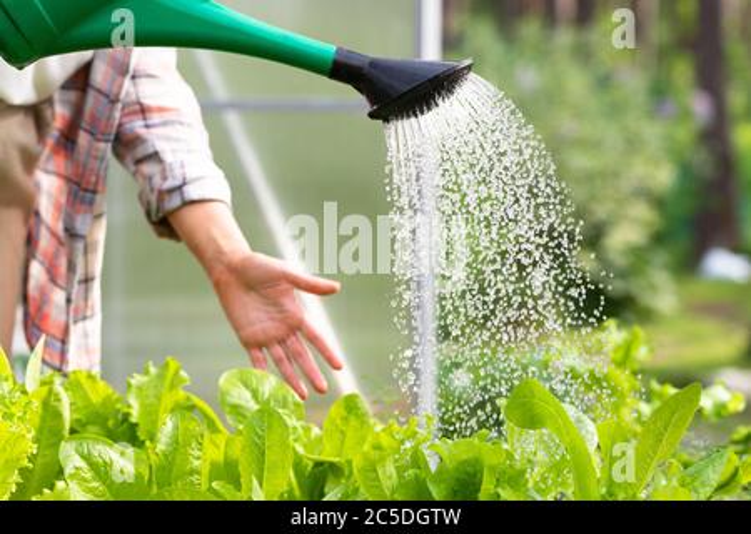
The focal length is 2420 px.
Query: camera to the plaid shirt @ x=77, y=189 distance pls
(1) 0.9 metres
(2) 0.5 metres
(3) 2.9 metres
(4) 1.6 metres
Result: (3)
